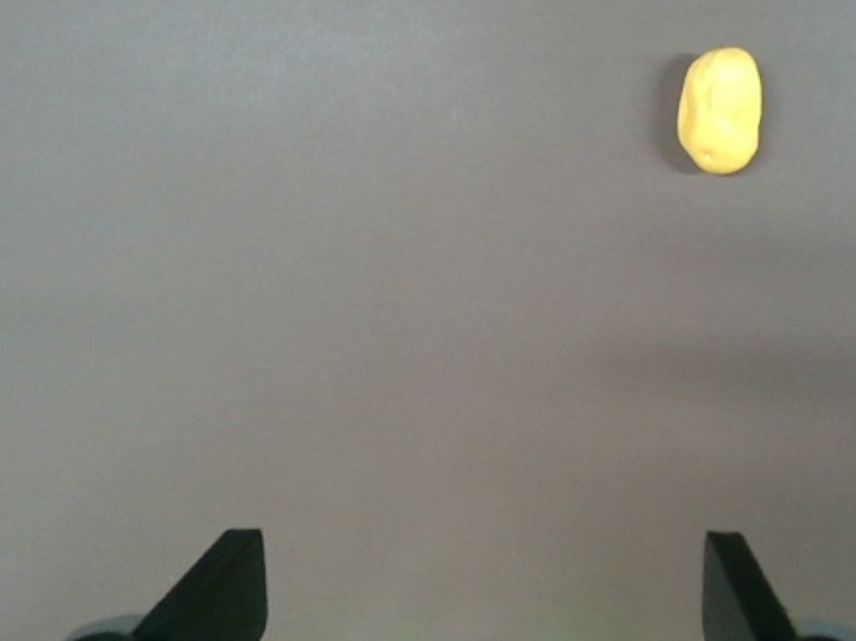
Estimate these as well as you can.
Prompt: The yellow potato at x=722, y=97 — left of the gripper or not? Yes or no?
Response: No.

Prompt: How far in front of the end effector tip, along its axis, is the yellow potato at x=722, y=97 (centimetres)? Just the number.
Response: 36.5

